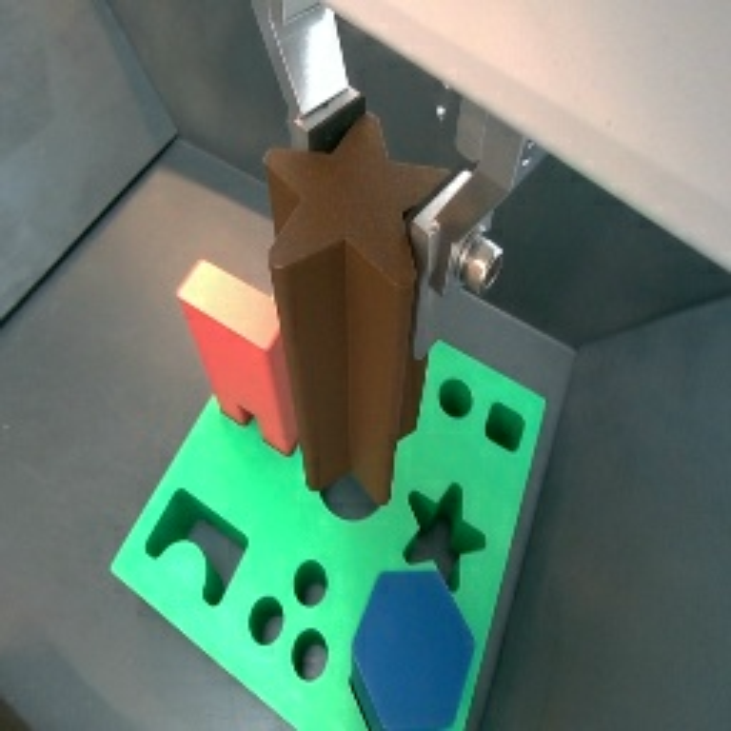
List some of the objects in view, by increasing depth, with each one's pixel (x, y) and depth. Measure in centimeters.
blue hexagonal block: [412, 643]; 18.0 cm
red block: [235, 329]; 24.5 cm
green shape sorter board: [286, 618]; 27.8 cm

